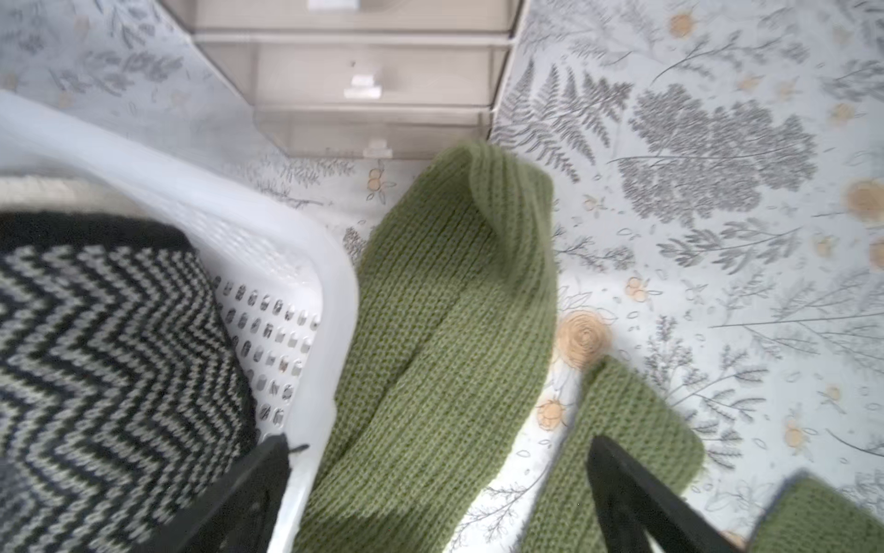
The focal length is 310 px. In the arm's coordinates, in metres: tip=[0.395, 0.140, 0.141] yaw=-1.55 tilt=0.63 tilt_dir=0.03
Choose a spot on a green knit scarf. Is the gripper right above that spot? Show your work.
Green knit scarf: pixel (443, 375)
Spot straight below the gripper: (440, 385)
Offset right in the image ≈ 0.003 m
Offset up in the image ≈ 0.006 m
Image right, in the arm's axes = (cos(yaw), sin(yaw)) = (cos(-1.55), sin(-1.55)) = (0.021, -1.000)
Image up, in the arm's axes = (-sin(yaw), cos(yaw)) = (1.000, 0.021)
Move = offset right * image right + offset up * image up = 0.003 * (0.021, -1.000) + 0.006 * (1.000, 0.021) = (0.006, -0.003) m
Goal = tip + move = (0.395, 0.140) + (0.006, -0.003) = (0.401, 0.137) m
Distance to move = sqrt(0.006^2 + (-0.003)^2) = 0.007 m
Lined up (within 0.02 m)? 0.007 < 0.02, so yes
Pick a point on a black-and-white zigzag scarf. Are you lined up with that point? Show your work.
Black-and-white zigzag scarf: pixel (127, 409)
Spot straight below the gripper: (440, 385)
Offset right in the image ≈ -0.143 m
Offset up in the image ≈ 0.000 m
Image right, in the arm's axes = (cos(yaw), sin(yaw)) = (cos(-1.55), sin(-1.55)) = (0.021, -1.000)
Image up, in the arm's axes = (-sin(yaw), cos(yaw)) = (1.000, 0.021)
Move = offset right * image right + offset up * image up = -0.143 * (0.021, -1.000) + 0.000 * (1.000, 0.021) = (-0.003, 0.143) m
Goal = tip + move = (0.395, 0.140) + (-0.003, 0.143) = (0.392, 0.283) m
Distance to move = sqrt((-0.003)^2 + 0.143^2) = 0.143 m
Lined up (within 0.02 m)? 0.143 >= 0.02, so no
